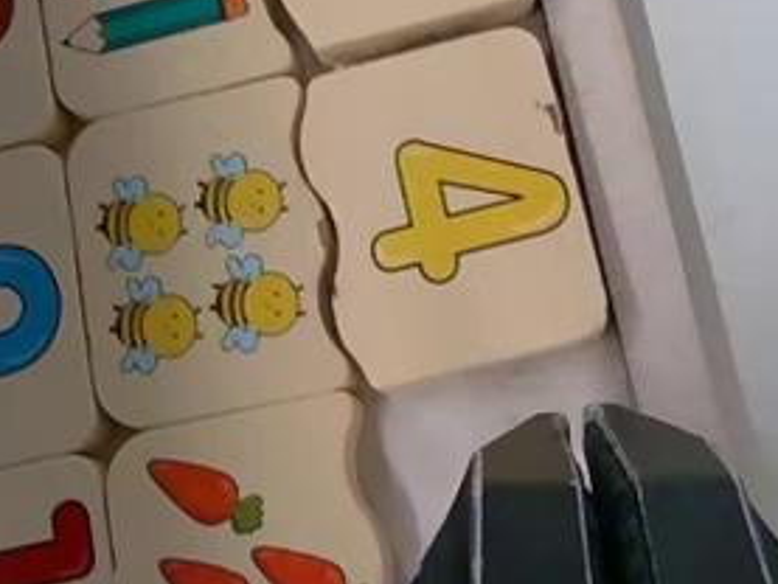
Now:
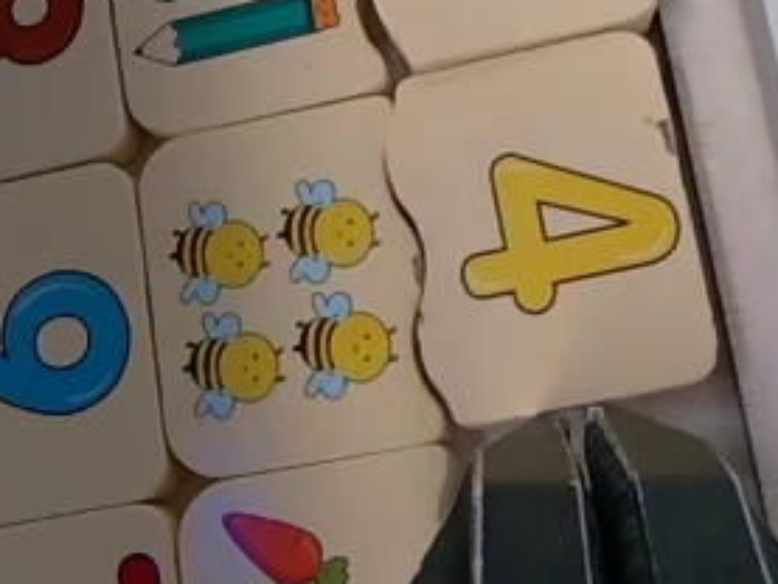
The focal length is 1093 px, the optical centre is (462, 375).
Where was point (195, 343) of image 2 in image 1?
[120, 306]
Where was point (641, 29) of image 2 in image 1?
[526, 14]
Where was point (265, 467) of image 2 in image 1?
[186, 417]
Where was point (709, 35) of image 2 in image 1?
[585, 10]
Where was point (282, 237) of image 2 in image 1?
[198, 206]
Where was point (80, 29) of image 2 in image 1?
[11, 24]
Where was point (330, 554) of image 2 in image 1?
[245, 493]
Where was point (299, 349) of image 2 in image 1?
[215, 308]
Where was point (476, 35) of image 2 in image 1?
[371, 18]
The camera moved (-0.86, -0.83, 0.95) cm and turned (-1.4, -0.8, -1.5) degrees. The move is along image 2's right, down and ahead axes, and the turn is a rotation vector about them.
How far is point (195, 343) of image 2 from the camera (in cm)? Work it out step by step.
In image 1: (120, 306)
Lens distortion: small
Corrected for the turn = (120, 306) rotated by (1.4, 0.8, 1.5) degrees = (138, 271)
Parallax in y = 271 - 343 = -72 px
Pixels from centre = 271 - 375 = -104 px
Depth = (focal length * move down - pixels from centre * move ahead) / parallax = (1093 * (-0.83) - (-104) * 0.95) / (-72) = (-907.19 - (-98.8)) / (-72) = -808.39 / (-72) = 11.2 cm
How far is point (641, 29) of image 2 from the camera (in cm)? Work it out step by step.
In image 1: (526, 14)
Lens distortion: small
Corrected for the turn = (526, 14) rotated by (1.4, 0.8, 1.5) degrees = (552, -14)
Parallax in x = 552 - 641 = -89 px
Pixels from centre = 552 - 462 = 90 px
Depth = (focal length * move right - pixels from centre * move ahead) / parallax = (1093 * (-0.86) - 90 * 0.95) / (-89) = (-939.98 - 85.5) / (-89) = -1025.48 / (-89) = 11.5 cm
